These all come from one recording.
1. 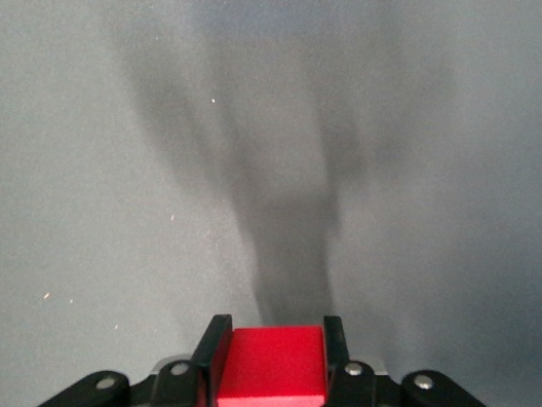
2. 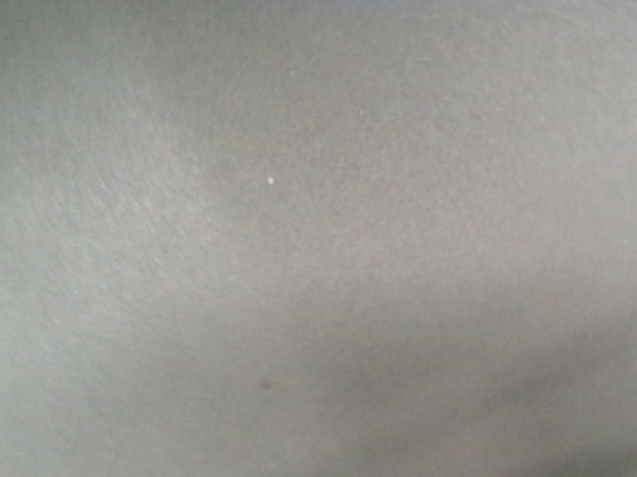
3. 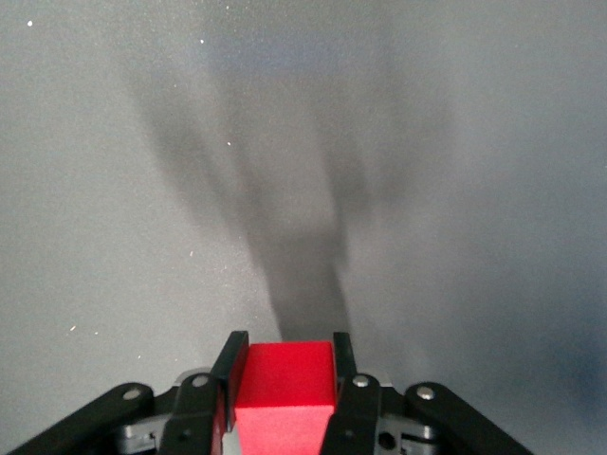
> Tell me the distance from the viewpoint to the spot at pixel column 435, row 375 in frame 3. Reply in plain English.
The camera sees the spot at pixel column 435, row 375 in frame 3 at a depth of 22.2 cm.
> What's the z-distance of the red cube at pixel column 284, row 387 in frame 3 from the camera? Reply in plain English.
The red cube at pixel column 284, row 387 in frame 3 is at a depth of 12.5 cm.
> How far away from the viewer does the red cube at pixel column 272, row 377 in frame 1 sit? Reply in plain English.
The camera is separated from the red cube at pixel column 272, row 377 in frame 1 by 12.4 cm.
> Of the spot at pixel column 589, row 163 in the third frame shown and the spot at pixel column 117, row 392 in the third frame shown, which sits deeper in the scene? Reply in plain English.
As for the spot at pixel column 589, row 163 in the third frame shown and the spot at pixel column 117, row 392 in the third frame shown, the farther away is the spot at pixel column 589, row 163 in the third frame shown.
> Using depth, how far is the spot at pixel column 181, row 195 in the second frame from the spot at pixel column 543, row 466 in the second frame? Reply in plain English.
The straight-line distance between the spot at pixel column 181, row 195 in the second frame and the spot at pixel column 543, row 466 in the second frame is 13.2 cm.
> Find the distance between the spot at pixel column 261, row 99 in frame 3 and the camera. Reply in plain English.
The spot at pixel column 261, row 99 in frame 3 sits 16.8 cm from the camera.
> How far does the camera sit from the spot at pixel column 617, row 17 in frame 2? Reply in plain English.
The spot at pixel column 617, row 17 in frame 2 has a depth from the camera of 18.4 cm.
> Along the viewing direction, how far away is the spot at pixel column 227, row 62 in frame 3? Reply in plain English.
Seen from the camera, the spot at pixel column 227, row 62 in frame 3 lies at a depth of 16.2 cm.
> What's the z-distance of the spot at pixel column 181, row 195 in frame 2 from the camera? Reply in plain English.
From the look of it, the spot at pixel column 181, row 195 in frame 2 is 21.2 cm from the camera.
